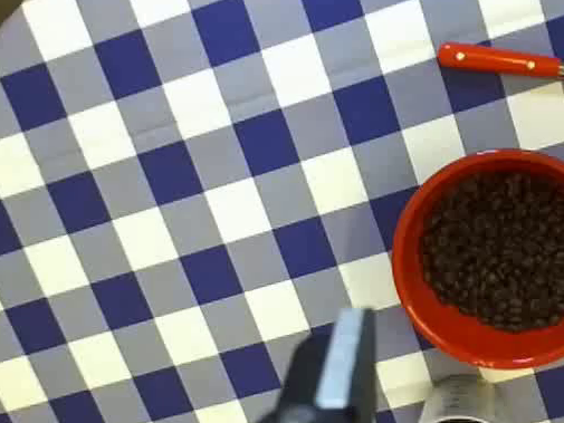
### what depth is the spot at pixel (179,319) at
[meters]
0.697 m

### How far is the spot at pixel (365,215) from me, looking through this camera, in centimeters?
62.9 cm

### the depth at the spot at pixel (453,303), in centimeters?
60.5 cm

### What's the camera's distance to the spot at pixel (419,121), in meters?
0.599 m

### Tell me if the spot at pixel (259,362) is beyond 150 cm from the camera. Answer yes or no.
no

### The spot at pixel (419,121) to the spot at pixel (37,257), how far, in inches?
13.1 in

